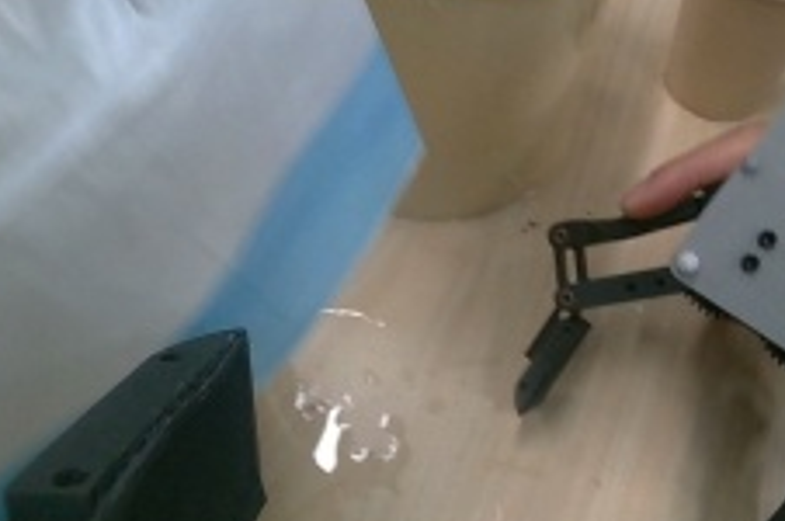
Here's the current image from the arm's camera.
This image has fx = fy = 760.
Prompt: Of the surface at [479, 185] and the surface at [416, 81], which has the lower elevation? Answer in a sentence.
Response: It's the surface at [479, 185].

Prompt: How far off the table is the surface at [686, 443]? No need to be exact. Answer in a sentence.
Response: It's 0mm up.

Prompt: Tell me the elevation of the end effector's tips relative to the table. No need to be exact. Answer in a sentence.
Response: The drop is 168mm.

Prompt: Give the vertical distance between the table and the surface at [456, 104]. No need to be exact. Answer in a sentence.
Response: Its height is 69mm.

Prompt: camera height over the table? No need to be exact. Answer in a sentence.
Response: It's 268mm up.

